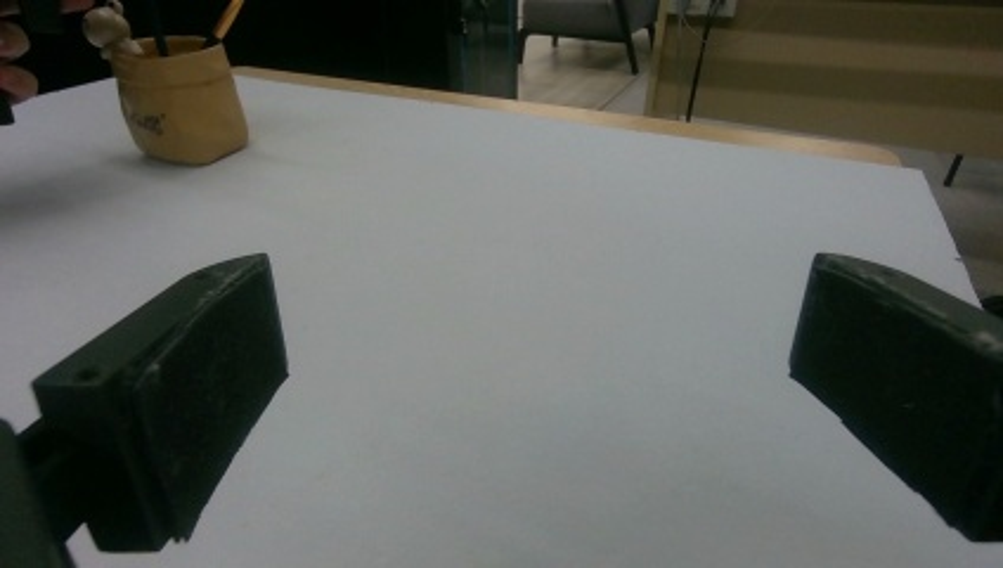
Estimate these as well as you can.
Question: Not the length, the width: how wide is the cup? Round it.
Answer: roughly 8 centimetres

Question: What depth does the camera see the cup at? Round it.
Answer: roughly 36 centimetres

